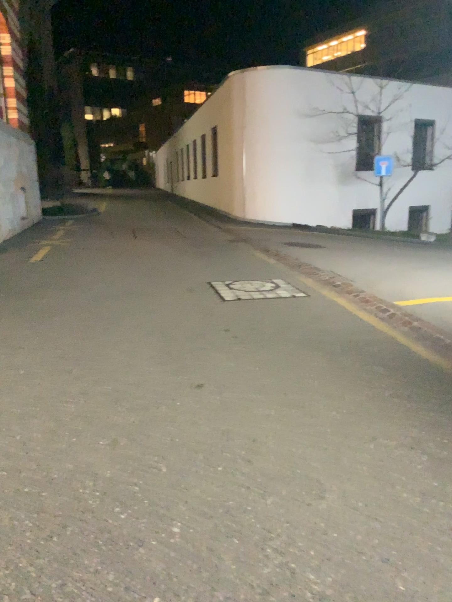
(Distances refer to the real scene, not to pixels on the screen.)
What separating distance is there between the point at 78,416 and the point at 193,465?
2.92 ft

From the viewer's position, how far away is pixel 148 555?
1950 millimetres

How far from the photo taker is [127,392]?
11.1 feet

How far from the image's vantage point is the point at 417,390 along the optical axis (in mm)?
3488

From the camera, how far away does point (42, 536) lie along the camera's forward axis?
6.68 feet

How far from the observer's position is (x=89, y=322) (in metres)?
4.76

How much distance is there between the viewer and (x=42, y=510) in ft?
7.19

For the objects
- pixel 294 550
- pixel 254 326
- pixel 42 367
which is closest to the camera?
pixel 294 550

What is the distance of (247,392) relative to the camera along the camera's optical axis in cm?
341

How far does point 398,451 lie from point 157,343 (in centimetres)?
225

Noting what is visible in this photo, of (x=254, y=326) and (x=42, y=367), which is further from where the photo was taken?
(x=254, y=326)

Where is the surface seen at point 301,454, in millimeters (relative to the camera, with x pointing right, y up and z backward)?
(408, -853, -2662)

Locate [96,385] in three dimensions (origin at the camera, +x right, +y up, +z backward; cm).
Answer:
(-89, -64, -347)

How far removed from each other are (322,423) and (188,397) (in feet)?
2.94

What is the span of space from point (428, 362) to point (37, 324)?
3472mm

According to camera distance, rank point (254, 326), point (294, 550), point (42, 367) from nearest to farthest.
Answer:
point (294, 550)
point (42, 367)
point (254, 326)

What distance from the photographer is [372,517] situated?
2188mm

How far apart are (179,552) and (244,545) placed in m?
0.27

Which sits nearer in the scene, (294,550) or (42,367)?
(294,550)

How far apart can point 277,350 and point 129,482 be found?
204 centimetres

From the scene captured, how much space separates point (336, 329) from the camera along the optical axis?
15.5ft

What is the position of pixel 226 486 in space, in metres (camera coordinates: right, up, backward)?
(0.00, -0.92, -2.38)
